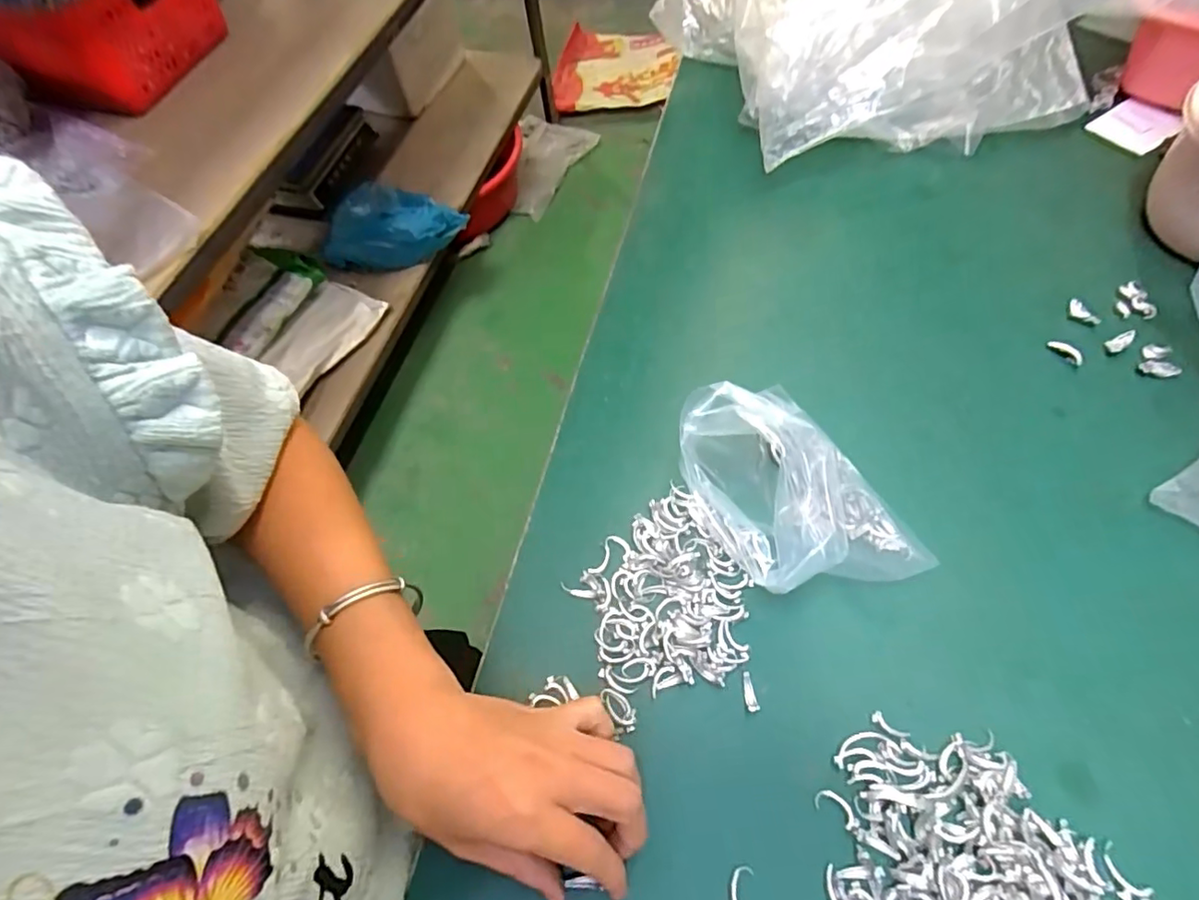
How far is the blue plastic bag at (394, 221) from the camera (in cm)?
118.1
